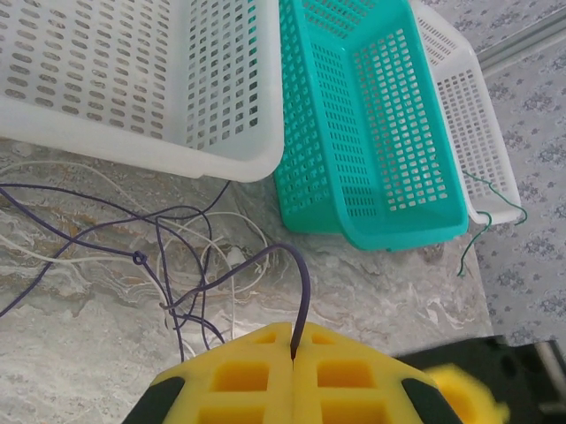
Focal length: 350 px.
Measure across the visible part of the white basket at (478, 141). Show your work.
Physical size: about 35.7 cm
Edges: (443, 18), (499, 223)
Apparent size = sqrt((499 - 443)^2 + (223 - 18)^2) = 213 px
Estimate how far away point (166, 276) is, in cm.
27.2
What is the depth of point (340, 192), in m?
0.273
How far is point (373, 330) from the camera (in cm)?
42.5
